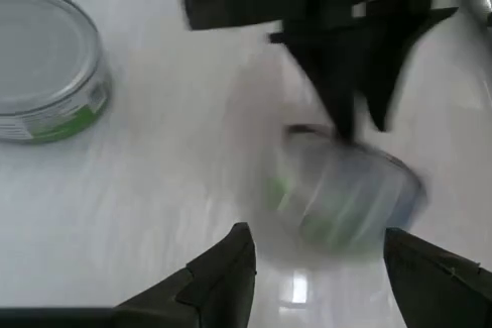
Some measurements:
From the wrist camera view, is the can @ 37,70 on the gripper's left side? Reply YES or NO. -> YES
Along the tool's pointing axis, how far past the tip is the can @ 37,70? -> Counting only the direction the gripper points, the can @ 37,70 is ahead of the jaw tips by 0.085 m.
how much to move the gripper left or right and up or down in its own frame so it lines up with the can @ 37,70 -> In the tool frame, pointing the fingers straight at the can @ 37,70 calls for a shift of 0.146 m left and 0.052 m up.
